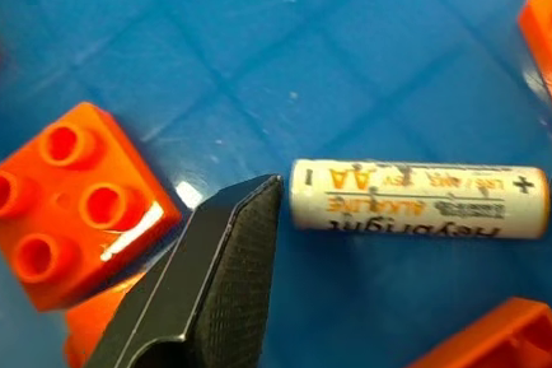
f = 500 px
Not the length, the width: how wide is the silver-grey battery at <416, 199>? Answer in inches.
0.6 in
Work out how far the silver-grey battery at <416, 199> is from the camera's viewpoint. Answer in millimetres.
99 mm
